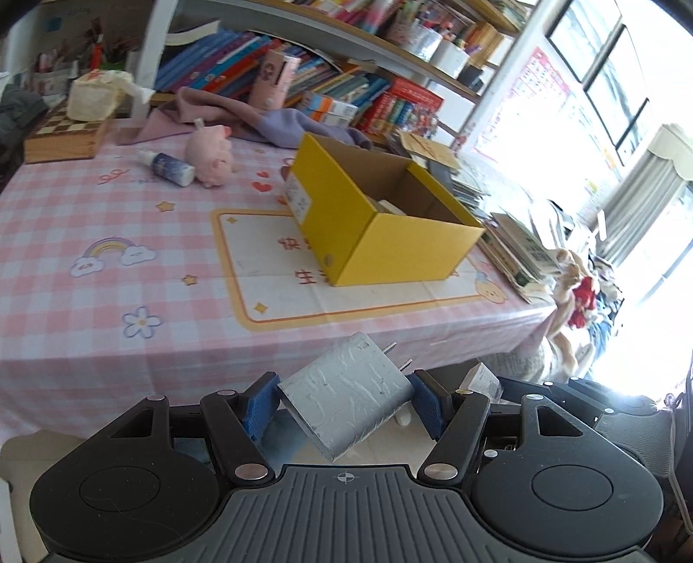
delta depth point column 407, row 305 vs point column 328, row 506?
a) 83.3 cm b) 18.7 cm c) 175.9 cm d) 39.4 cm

d

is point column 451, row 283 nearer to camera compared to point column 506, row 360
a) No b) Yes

b

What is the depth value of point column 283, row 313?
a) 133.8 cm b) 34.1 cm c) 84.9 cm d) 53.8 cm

b

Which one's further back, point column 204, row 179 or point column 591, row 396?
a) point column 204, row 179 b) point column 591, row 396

a

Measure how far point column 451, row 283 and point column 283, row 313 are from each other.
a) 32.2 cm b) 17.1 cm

a

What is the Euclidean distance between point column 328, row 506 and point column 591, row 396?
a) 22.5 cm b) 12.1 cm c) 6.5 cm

a

